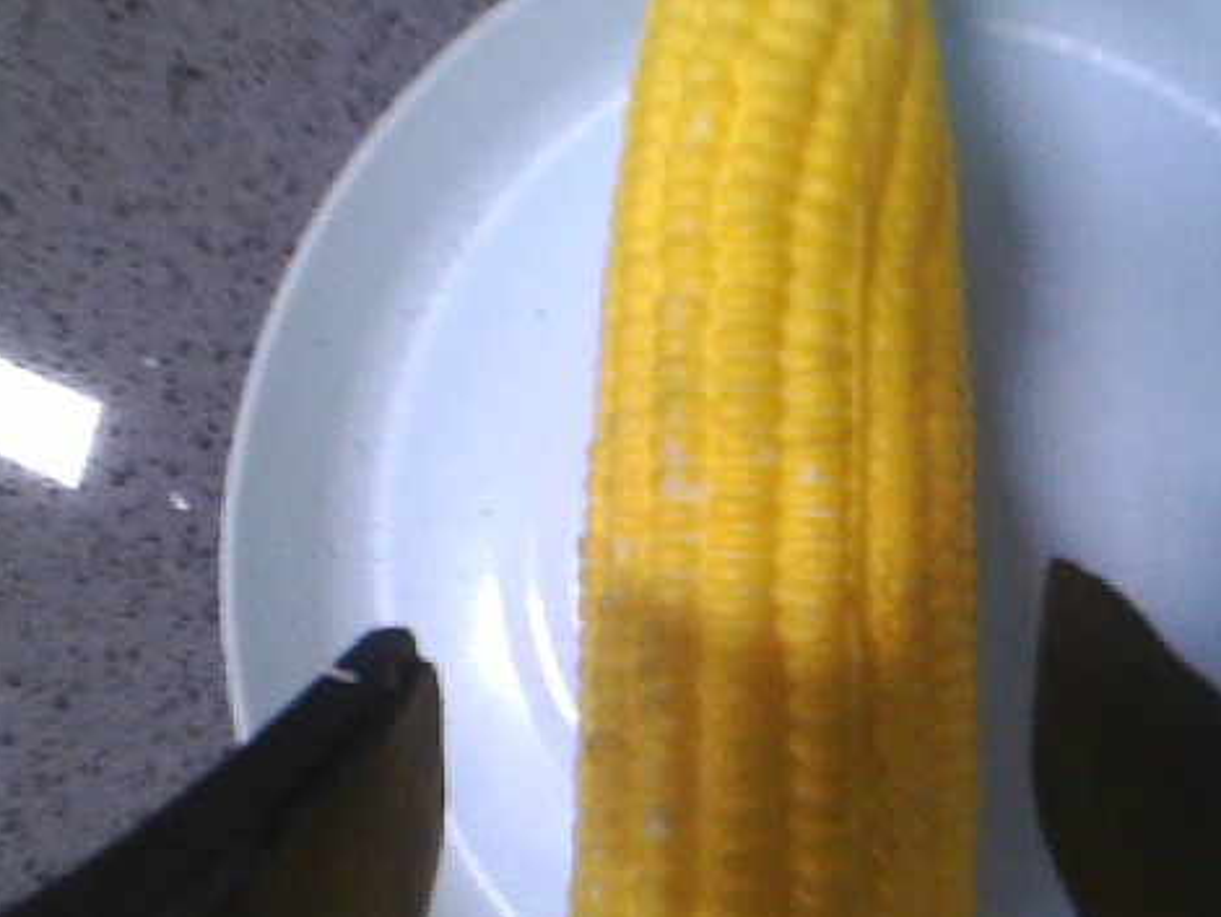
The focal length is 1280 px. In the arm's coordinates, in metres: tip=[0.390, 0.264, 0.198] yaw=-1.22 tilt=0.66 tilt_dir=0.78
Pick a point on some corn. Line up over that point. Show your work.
Corn: pixel (775, 757)
Spot straight below the gripper: (801, 707)
Gap right in the image ≈ -0.003 m
Gap up in the image ≈ -0.005 m
Image right, in the arm's axes = (cos(yaw), sin(yaw)) = (cos(-1.22), sin(-1.22)) = (0.344, -0.939)
Image up, in the arm's axes = (-sin(yaw), cos(yaw)) = (0.939, 0.344)
Move = gap right × image right + gap up × image up = -0.003 × (0.344, -0.939) + (-0.005) × (0.939, 0.344) = (-0.006, 0.001) m
Target = tip + move = (0.390, 0.264) + (-0.006, 0.001) = (0.384, 0.265) m
Length of the move = √((-0.006)² + 0.001²) = 0.006 m
Lined up to begin with (within 0.02 m)? 0.006 < 0.02, so yes
